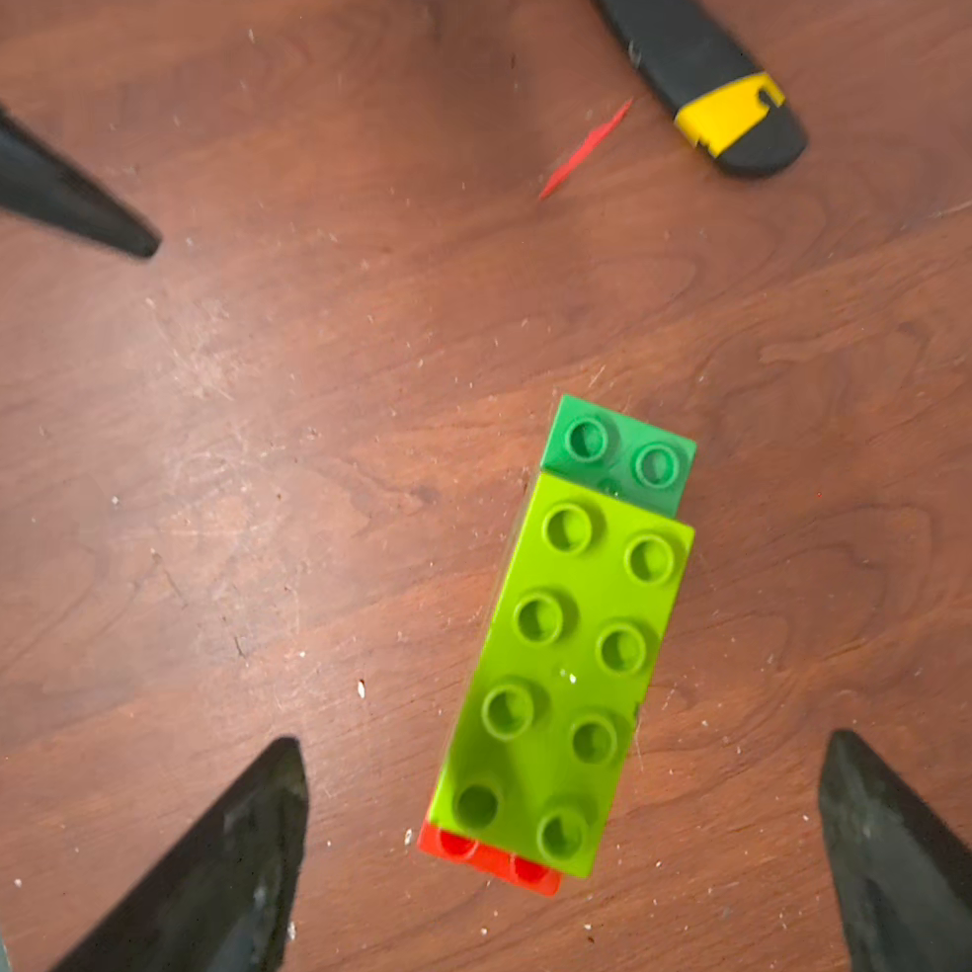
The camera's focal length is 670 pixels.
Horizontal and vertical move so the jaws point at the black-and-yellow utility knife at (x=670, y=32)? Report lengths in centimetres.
3.9 cm right, 9.1 cm up
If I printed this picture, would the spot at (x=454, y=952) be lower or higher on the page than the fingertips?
lower
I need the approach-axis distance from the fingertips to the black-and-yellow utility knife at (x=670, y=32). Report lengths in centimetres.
24.1 cm
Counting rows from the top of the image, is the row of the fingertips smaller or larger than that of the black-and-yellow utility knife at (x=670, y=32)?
larger
